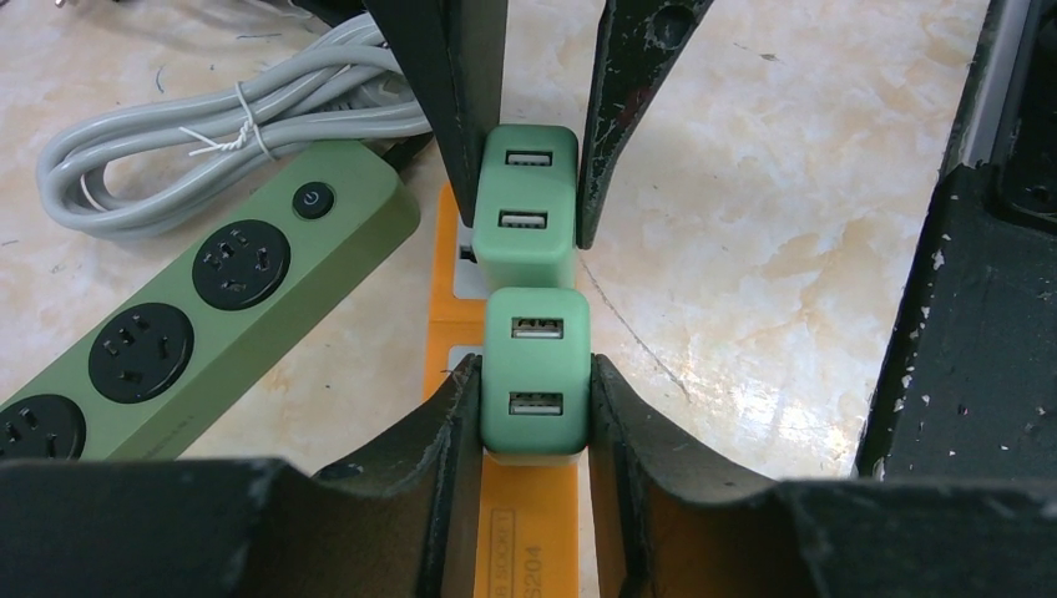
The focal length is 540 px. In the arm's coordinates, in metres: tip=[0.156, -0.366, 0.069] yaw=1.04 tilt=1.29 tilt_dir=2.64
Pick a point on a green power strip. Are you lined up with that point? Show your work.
Green power strip: at (156, 373)
Spot straight below the gripper: (537, 368)
Offset right in the image ≈ -0.133 m
Offset up in the image ≈ 0.008 m
Image right, in the arm's axes = (cos(yaw), sin(yaw)) = (cos(1.04), sin(1.04)) = (0.506, 0.862)
Image up, in the arm's axes = (-sin(yaw), cos(yaw)) = (-0.862, 0.506)
Move = offset right × image right + offset up × image up = -0.133 × (0.506, 0.862) + 0.008 × (-0.862, 0.506) = (-0.074, -0.111) m
New position = tip + move = (0.156, -0.366) + (-0.074, -0.111) = (0.082, -0.477) m
Length of the move = √((-0.074)² + (-0.111)²) = 0.133 m
Lined up (within 0.02 m)? 0.133 ≥ 0.02, so no
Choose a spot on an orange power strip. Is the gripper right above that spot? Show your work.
Orange power strip: at (526, 530)
Spot straight below the gripper: (537, 368)
Offset right in the image ≈ -0.005 m
Offset up in the image ≈ -0.041 m
Image right, in the arm's axes = (cos(yaw), sin(yaw)) = (cos(1.04), sin(1.04)) = (0.506, 0.862)
Image up, in the arm's axes = (-sin(yaw), cos(yaw)) = (-0.862, 0.506)
Move = offset right × image right + offset up × image up = -0.005 × (0.506, 0.862) + (-0.041) × (-0.862, 0.506) = (0.033, -0.025) m
New position = tip + move = (0.156, -0.366) + (0.033, -0.025) = (0.189, -0.391) m
Length of the move = √(0.033² + (-0.025)²) = 0.041 m
Lined up (within 0.02 m)? 0.041 ≥ 0.02, so no
